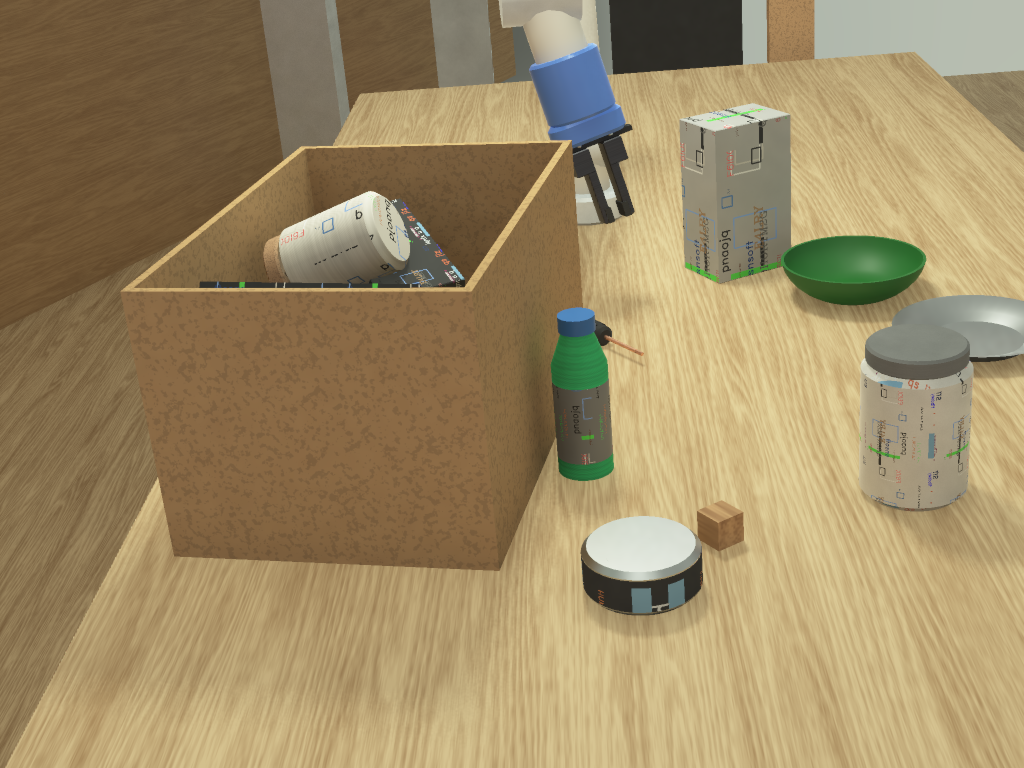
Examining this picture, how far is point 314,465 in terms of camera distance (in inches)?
42.61

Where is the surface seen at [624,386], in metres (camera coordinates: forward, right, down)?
(1.366, 0.104, 0.002)

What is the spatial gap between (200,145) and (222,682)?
389.9 centimetres

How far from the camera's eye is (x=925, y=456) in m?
1.088

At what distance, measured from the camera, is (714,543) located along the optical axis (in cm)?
108.7

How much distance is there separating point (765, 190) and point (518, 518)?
0.592 metres

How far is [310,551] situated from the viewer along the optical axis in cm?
111.5

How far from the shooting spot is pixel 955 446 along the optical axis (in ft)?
3.582

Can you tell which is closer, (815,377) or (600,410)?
(600,410)

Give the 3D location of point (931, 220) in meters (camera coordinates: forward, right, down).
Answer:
(1.719, 0.489, -0.190)

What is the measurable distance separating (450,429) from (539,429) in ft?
0.600

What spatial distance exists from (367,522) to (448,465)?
8.4cm

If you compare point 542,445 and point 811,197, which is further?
point 811,197

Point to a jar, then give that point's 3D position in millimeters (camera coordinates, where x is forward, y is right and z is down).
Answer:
(915, 417), at (1077, 294, 24)

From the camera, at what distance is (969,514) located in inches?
43.48

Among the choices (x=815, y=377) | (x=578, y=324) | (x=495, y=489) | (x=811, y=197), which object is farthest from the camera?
(x=811, y=197)

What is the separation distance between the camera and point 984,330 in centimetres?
140.5

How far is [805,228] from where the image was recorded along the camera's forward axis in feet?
5.675
